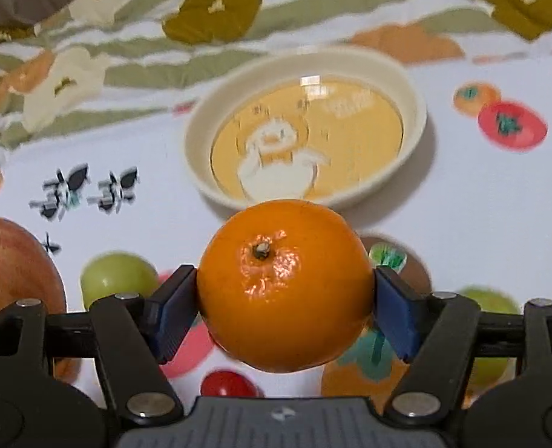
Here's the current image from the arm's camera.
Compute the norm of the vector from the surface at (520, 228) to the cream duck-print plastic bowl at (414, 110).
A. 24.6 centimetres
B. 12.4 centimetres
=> B. 12.4 centimetres
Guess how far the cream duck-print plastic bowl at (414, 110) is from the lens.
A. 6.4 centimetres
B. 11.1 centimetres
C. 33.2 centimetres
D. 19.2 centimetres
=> C. 33.2 centimetres
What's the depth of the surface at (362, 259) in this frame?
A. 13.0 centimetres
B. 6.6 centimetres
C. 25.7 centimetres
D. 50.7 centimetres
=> A. 13.0 centimetres
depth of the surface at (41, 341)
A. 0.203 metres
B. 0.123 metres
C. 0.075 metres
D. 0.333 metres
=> C. 0.075 metres
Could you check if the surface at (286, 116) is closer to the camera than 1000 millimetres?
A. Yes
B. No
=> A. Yes
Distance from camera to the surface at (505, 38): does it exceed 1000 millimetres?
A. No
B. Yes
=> A. No
